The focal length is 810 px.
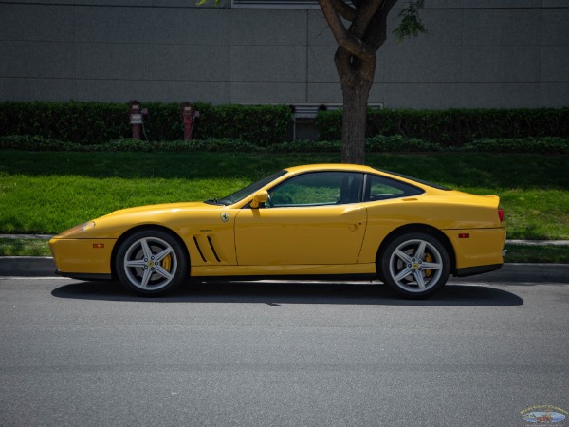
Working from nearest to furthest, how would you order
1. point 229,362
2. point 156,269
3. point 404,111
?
point 229,362 < point 156,269 < point 404,111

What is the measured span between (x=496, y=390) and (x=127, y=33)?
1642cm

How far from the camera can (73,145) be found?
16844 millimetres

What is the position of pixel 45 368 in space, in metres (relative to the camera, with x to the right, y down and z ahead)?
(-1.60, 1.04, 5.39)

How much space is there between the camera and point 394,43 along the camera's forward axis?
64.8 ft

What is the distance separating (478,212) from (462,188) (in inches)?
239

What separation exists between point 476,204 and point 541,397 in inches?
136

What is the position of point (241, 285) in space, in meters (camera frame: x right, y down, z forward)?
(-0.48, 0.79, 8.91)

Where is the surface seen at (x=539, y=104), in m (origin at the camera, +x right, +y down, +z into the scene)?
(6.23, -2.66, 19.73)

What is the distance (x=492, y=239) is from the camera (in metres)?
8.04

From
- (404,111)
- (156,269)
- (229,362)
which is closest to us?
(229,362)

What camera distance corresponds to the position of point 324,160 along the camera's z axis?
50.2ft

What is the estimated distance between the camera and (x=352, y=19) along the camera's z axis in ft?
40.4

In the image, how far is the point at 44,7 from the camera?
63.7ft

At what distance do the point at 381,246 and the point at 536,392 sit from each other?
3189 millimetres

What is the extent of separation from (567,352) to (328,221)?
108 inches

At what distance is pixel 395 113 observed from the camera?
1784 cm

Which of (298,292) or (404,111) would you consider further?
(404,111)

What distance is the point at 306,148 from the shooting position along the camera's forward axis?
1662 cm

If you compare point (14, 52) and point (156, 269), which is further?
point (14, 52)

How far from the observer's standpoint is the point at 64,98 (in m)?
19.7

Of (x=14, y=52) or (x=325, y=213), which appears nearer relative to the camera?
(x=325, y=213)

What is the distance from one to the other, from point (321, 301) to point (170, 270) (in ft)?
5.00
